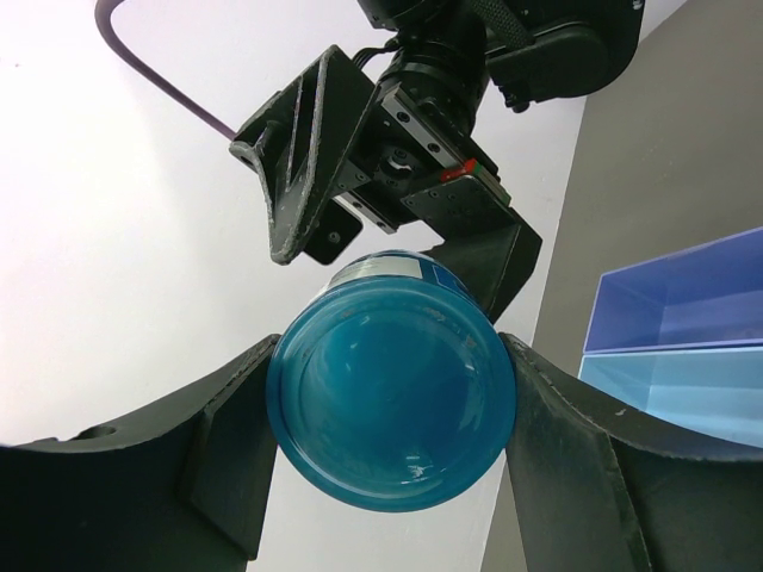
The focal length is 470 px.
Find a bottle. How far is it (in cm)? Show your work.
Location: (394, 387)
Endpoints: (309, 305), (480, 476)
Span in pixels = √((480 - 309)² + (476 - 305)²) = 242 px
Real span ≈ 6.2 cm
Depth = focal length · real span / span in pixels = 470 · 6.2 / 242 = 12.0 cm
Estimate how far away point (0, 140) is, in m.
0.498
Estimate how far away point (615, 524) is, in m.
0.066
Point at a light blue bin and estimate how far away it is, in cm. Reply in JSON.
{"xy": [706, 392], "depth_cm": 34.6}
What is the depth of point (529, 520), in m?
0.108
